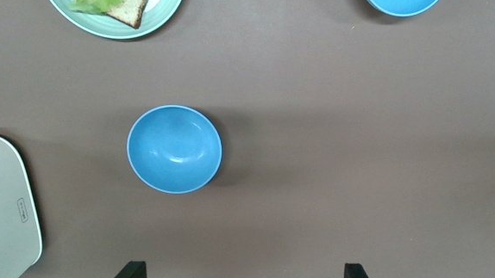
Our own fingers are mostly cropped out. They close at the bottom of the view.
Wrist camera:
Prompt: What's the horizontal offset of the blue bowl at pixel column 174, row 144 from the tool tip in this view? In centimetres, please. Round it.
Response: Approximately 14 centimetres left.

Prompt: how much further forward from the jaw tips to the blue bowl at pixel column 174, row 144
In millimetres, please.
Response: 366 millimetres in the pointing direction.

